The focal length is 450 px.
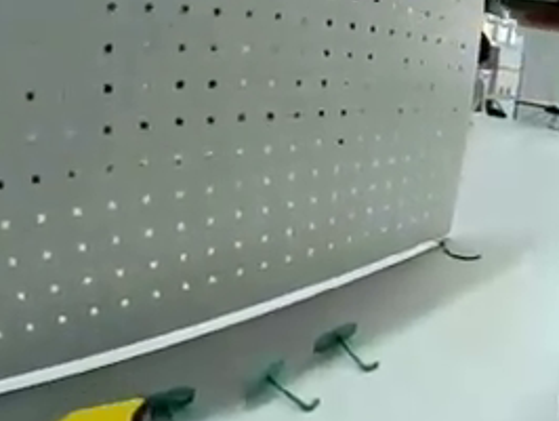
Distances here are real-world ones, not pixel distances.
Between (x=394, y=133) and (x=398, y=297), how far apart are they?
0.168 metres

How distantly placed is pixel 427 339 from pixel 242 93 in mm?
260

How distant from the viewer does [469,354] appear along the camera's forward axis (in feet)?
1.133

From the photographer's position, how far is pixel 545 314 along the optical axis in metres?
0.396

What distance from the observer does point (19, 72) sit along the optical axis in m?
0.227

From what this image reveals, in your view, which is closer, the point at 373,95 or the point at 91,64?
the point at 91,64

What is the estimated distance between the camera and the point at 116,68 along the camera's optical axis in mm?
263

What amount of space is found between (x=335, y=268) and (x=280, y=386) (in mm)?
170

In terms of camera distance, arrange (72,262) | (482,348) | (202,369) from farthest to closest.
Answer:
(482,348), (202,369), (72,262)

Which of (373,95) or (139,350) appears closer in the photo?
(139,350)

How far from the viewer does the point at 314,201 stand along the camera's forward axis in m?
0.402

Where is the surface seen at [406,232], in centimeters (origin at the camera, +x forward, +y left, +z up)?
(50.5, -14.8, -2.6)

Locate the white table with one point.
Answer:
(518,316)

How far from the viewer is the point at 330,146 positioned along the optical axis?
15.43 inches

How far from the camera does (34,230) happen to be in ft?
0.864

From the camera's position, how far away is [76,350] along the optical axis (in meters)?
0.306

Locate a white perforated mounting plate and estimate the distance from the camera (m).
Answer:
[97, 104], 0.264 m

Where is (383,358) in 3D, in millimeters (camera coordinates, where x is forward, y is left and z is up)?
(345, -82, -123)

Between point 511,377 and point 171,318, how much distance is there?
0.931 ft
